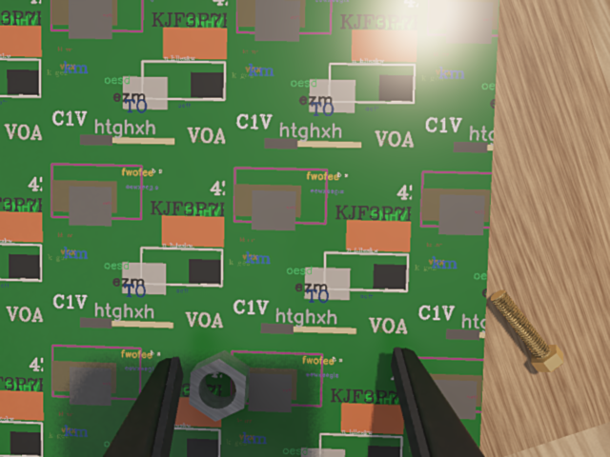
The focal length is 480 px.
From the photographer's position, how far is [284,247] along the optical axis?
145 mm

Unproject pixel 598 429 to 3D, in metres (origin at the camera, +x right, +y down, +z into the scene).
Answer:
(0.106, 0.073, 0.175)

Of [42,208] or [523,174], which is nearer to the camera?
[42,208]

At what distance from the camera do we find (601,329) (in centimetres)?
17.2

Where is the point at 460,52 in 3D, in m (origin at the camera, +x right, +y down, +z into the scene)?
(0.045, -0.051, 0.140)

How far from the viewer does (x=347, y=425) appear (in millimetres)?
147

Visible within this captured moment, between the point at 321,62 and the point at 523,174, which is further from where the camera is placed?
the point at 523,174

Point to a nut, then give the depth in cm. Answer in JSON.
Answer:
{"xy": [213, 401], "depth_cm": 14.3}

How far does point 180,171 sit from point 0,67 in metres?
0.063

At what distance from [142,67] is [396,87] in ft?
0.247

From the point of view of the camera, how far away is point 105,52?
0.470ft

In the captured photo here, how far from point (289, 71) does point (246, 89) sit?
14 millimetres

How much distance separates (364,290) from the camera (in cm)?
14.4

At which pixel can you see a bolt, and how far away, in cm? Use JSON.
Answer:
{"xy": [528, 334], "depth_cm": 16.6}

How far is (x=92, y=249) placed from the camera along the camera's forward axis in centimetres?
14.7

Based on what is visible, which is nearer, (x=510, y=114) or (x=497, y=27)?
(x=497, y=27)

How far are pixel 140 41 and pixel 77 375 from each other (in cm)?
10.3

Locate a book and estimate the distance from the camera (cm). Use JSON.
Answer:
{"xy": [242, 216], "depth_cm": 14.5}

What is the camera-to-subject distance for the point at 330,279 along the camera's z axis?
14.5cm

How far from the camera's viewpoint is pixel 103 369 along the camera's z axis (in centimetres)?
14.8
